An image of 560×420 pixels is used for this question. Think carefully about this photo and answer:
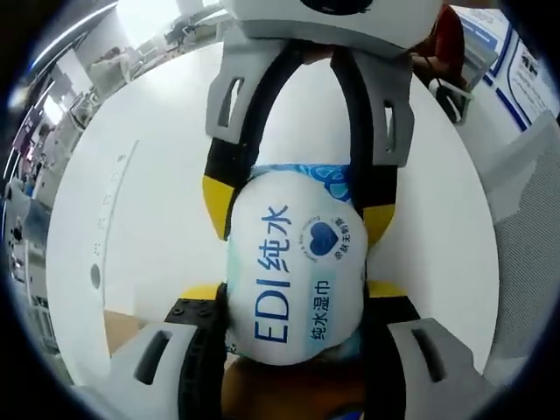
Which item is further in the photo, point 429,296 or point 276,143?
point 276,143

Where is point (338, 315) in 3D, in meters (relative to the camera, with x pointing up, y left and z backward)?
(-0.057, -0.025, -0.080)

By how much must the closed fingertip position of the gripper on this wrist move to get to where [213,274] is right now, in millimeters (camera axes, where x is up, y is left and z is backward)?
(-15, 66, -28)

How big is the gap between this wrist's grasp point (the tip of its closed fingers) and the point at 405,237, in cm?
12.0

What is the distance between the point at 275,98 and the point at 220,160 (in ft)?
0.152

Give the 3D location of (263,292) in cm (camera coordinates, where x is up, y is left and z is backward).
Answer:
(-4.5, 1.2, -8.6)

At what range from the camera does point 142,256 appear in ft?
0.527

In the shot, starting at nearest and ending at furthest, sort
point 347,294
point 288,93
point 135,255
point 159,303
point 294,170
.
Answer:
1. point 347,294
2. point 294,170
3. point 159,303
4. point 135,255
5. point 288,93

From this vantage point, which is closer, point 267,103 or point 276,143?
point 267,103

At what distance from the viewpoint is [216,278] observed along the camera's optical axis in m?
0.151

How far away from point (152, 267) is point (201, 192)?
4.11 inches

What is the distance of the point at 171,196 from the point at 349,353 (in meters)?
0.225

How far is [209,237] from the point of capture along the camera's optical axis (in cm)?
16.6

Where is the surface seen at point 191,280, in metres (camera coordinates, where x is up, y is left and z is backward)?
(-0.074, 0.093, -0.150)

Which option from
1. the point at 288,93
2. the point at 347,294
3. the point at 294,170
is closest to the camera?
the point at 347,294

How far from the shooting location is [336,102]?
0.739 feet

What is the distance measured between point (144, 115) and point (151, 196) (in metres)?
0.237

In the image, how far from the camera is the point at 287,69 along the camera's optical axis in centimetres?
7.9

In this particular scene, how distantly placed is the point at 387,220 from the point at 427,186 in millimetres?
129

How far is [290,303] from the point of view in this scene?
8.3 cm

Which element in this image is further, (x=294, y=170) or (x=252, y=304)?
(x=294, y=170)

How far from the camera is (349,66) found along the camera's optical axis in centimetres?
7.0

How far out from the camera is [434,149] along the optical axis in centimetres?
18.8

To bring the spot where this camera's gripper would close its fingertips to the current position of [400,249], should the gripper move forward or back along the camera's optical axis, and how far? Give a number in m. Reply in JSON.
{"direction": "forward", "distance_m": 0.024}

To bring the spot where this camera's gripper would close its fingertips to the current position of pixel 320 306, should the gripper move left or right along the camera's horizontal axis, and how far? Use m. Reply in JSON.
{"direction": "right", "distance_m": 0.019}

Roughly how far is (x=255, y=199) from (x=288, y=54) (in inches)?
3.14

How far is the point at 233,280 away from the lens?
9.4 centimetres
